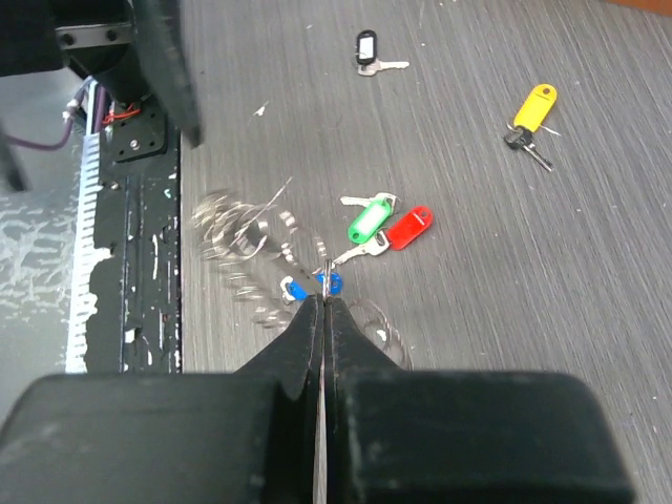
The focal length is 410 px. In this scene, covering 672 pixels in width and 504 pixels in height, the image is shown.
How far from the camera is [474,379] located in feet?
0.11

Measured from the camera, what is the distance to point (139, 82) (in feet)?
1.53

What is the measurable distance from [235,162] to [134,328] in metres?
0.20

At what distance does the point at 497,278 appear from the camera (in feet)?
1.14

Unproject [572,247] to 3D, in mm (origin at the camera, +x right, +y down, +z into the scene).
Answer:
(201, -8, 340)

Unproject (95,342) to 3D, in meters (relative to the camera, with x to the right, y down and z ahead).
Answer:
(-0.238, 0.087, 0.414)

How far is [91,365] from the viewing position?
40.6 centimetres

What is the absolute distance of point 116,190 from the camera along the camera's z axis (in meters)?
0.47

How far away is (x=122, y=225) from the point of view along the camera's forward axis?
0.45 m

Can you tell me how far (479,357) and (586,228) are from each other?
0.464 ft

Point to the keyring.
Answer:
(246,257)

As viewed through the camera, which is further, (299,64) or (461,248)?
(299,64)

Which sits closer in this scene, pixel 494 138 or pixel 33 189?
pixel 494 138

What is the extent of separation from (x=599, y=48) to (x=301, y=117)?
0.29 meters

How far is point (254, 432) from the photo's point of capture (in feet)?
0.12

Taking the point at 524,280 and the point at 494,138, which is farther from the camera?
the point at 494,138

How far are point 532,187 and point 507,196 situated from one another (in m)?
0.02

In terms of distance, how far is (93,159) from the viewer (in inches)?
19.35
